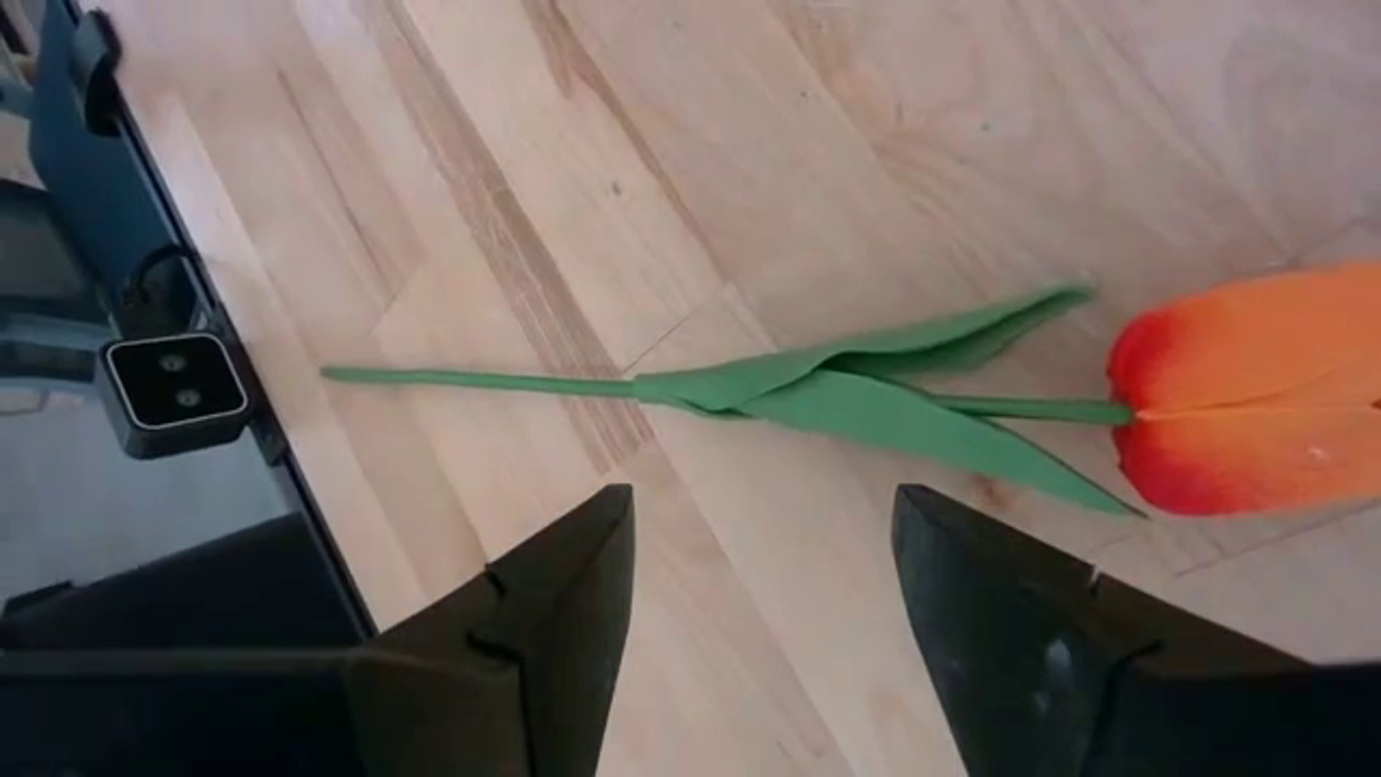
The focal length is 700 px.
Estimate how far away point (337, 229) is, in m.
0.271
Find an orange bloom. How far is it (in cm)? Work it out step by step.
Pixel: (1243, 367)
Endpoints: (1241, 282), (1261, 508)
Apparent size = sqrt((1261 - 1241)^2 + (508 - 282)^2) = 227 px
Real size: about 3.6 cm
Depth = focal length * real size / apparent size = 700 * 3.6 / 227 = 11.1 cm
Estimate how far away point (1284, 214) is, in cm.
12.2
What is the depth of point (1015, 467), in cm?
14.5
